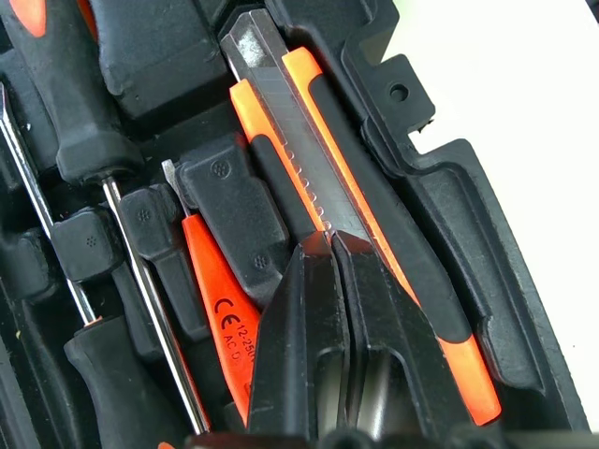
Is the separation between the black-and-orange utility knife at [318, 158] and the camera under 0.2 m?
Yes
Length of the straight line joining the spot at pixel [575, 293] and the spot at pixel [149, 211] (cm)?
12.3 cm or so.
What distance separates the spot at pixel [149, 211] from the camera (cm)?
10.6 cm or so.
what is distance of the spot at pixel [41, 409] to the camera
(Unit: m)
Approximately 0.105 m.
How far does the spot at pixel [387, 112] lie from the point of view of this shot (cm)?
Looks like 9.7 cm.
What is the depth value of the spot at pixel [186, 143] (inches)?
About 4.8 in from the camera.
